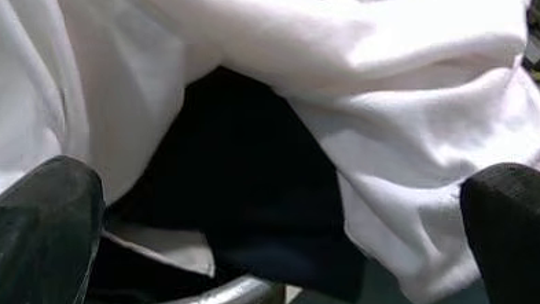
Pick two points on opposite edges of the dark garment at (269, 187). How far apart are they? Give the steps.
True size ≈ 8.5 cm
Edge pixels: (221, 275), (303, 126)
Apparent size = √((303 - 221)² + (275 - 126)²) = 170 px
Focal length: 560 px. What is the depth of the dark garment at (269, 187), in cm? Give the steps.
Depth = focal length · true size / apparent size = 560 · 8.5 / 170 = 28.0 cm
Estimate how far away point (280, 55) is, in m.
0.235
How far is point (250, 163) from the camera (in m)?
0.279
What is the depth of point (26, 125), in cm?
19.7
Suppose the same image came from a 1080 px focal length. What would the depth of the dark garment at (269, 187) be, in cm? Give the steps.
Depth = focal length · true size / apparent size = 1080 · 8.5 / 170 = 54.0 cm
